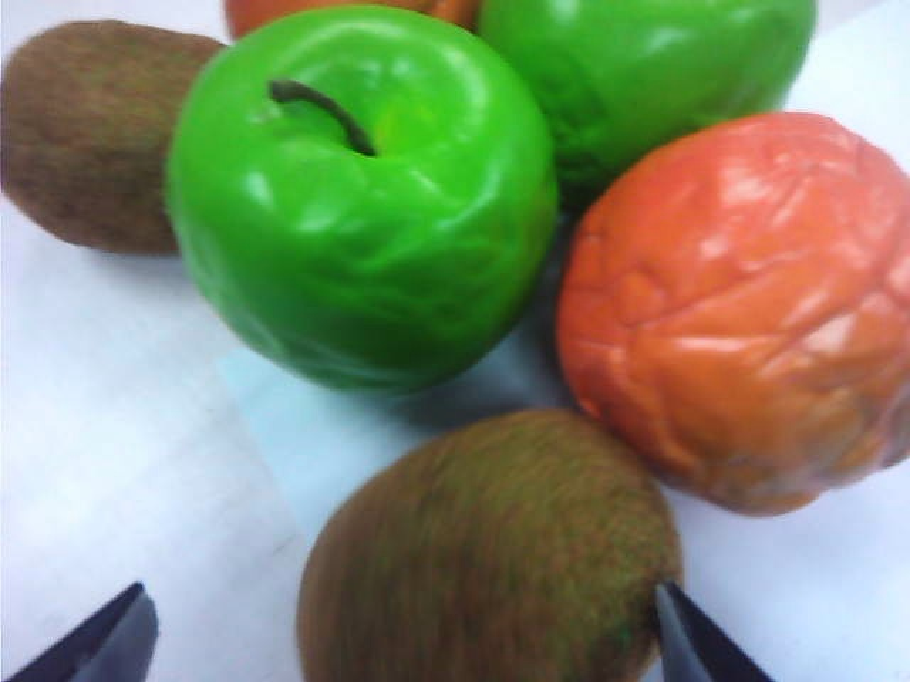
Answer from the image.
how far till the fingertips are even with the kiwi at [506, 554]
0.6 centimetres.
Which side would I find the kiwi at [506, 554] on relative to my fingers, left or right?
Going by the photo, right.
